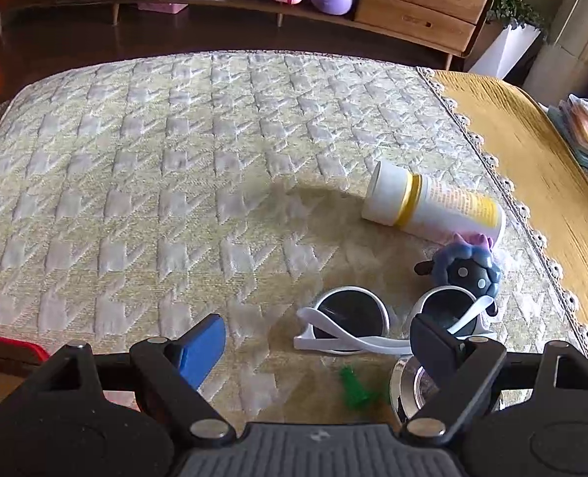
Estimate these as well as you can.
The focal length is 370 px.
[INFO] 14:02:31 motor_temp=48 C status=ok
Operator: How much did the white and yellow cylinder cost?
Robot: Can't tell from the photo.
Operator: What depth does the camera see the spot located at (465,268) at (cm)?
Robot: 21.2 cm
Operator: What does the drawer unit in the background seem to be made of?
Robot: It seems to be made of wood.
Operator: closest to cam between the point at (422,48) and the point at (95,349)?
Robot: the point at (95,349)
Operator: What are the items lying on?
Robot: A light patterned cloth with a lacy edge.
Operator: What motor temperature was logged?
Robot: The logged motor temperature was 48 C.
